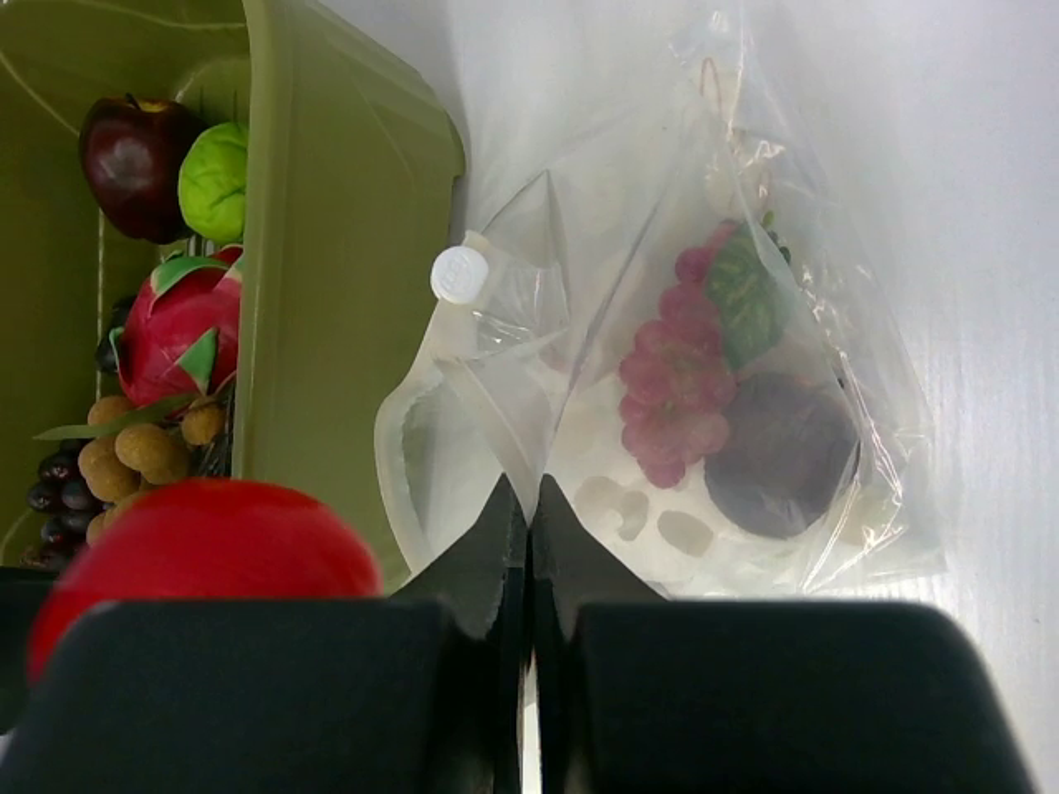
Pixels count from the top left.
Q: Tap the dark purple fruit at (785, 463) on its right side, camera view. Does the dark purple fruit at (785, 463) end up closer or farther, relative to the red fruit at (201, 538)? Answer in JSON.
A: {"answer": "closer"}
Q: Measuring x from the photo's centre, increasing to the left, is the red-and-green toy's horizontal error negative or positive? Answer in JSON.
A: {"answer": "positive"}
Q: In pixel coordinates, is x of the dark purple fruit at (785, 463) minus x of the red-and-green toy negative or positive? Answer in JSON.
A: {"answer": "positive"}
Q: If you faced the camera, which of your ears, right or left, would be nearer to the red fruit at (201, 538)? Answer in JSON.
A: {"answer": "right"}
